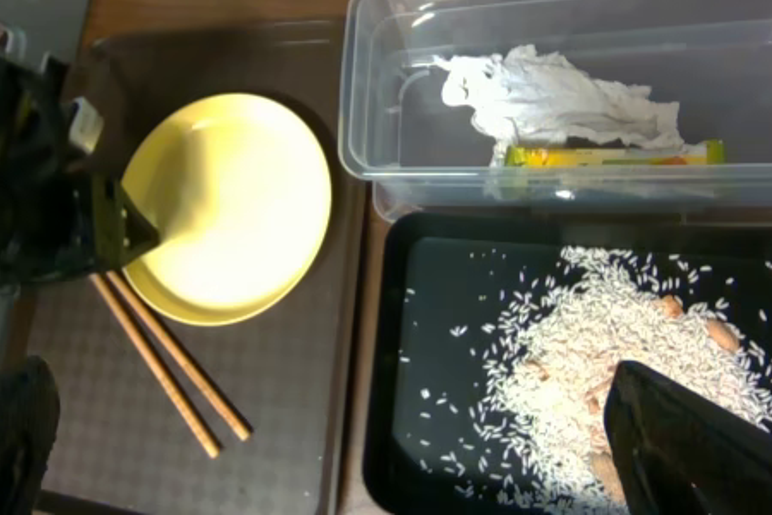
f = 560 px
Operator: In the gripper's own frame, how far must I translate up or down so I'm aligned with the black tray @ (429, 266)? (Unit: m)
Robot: 0.133 meters down
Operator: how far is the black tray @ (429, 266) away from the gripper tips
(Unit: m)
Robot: 0.309 meters
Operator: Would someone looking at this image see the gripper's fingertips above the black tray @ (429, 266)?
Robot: no
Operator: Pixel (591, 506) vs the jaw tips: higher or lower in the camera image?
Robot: lower
